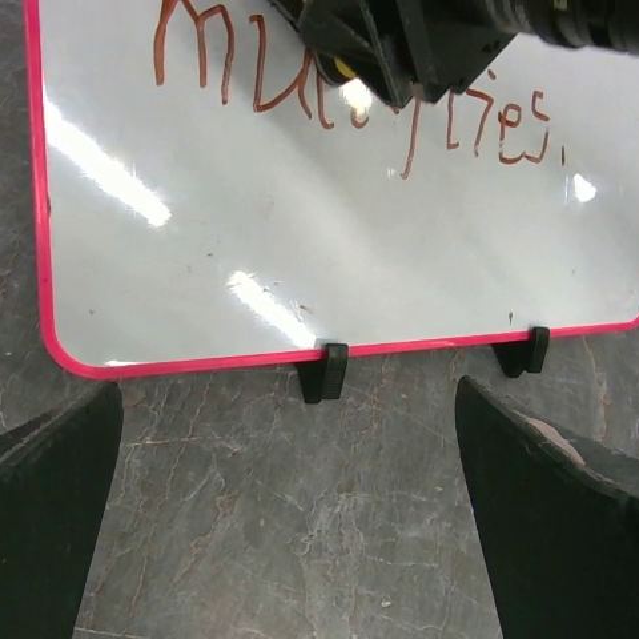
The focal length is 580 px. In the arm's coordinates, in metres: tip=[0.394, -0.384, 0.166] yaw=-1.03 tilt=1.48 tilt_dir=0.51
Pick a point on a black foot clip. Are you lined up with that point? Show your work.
Black foot clip: pixel (321, 373)
Where the gripper would land if it went straight down: (186, 532)
Gap right in the image ≈ 0.061 m
Gap up in the image ≈ 0.081 m
Image right, in the arm's axes = (cos(yaw), sin(yaw)) = (cos(-1.03), sin(-1.03)) = (0.515, -0.857)
Image up, in the arm's axes = (-sin(yaw), cos(yaw)) = (0.857, 0.515)
Move = gap right * image right + gap up * image up = 0.061 * (0.515, -0.857) + 0.081 * (0.857, 0.515) = (0.101, -0.011) m
Goal = tip + move = (0.394, -0.384) + (0.101, -0.011) = (0.495, -0.395) m
Length of the move = sqrt(0.101^2 + (-0.011)^2) = 0.102 m
Lined up (within 0.02 m)? 0.102 >= 0.02, so no
